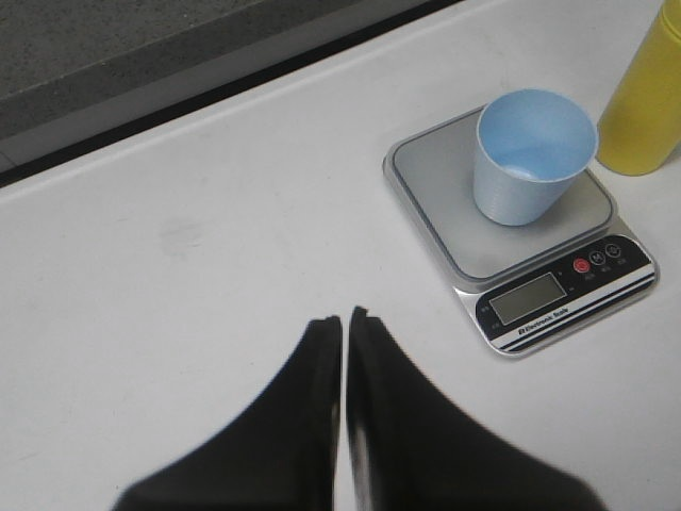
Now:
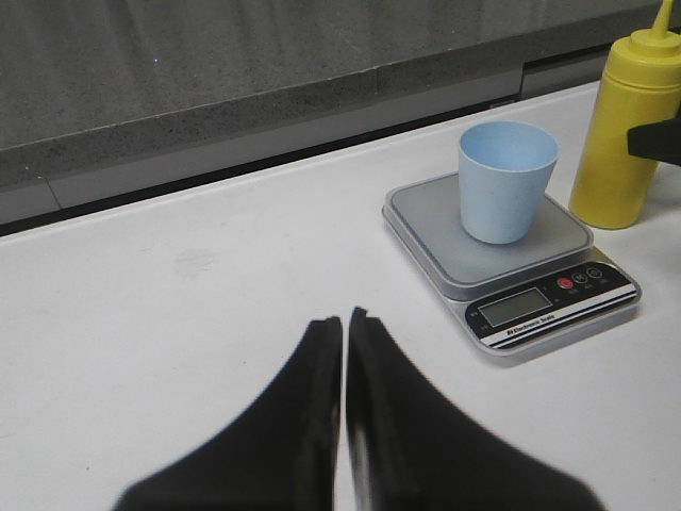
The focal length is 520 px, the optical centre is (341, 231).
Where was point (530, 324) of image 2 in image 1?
[543, 320]
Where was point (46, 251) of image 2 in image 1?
[14, 226]
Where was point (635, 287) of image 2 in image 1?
[654, 269]
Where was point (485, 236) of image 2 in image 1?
[499, 218]
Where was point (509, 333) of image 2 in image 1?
[520, 333]
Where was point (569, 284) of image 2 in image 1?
[586, 267]
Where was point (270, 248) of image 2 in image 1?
[261, 214]
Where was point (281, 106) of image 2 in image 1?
[252, 26]
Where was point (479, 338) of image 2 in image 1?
[489, 338]
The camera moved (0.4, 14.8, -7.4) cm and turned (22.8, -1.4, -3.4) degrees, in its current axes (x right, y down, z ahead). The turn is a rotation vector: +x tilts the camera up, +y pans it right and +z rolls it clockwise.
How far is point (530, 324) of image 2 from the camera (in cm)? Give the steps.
Same point in image 1: (543, 320)
Lens distortion: small
With the camera's turn undone = (543, 320) rotated by (-22.8, 1.4, 3.4) degrees = (581, 581)
Disparity in y = 581 - 324 = 257 px
Pixels from centre = 581 - 231 = 350 px
Depth = (focal length * move down - pixels from centre * move ahead) / disparity = (520 * 14.8 - 350 * (-7.4)) / 257 = (7696 - (-2590)) / 257 = 10286 / 257 = 40.0 cm
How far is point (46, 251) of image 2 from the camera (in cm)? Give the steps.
Same point in image 1: (14, 226)
Lens distortion: small
With the camera's turn undone = (14, 226) rotated by (-22.8, 1.4, 3.4) degrees = (4, 421)
Disparity in y = 421 - 251 = 170 px
Pixels from centre = 421 - 231 = 190 px
Depth = (focal length * move down - pixels from centre * move ahead) / disparity = (520 * 14.8 - 190 * (-7.4)) / 170 = (7696 - (-1406)) / 170 = 9102 / 170 = 53.5 cm
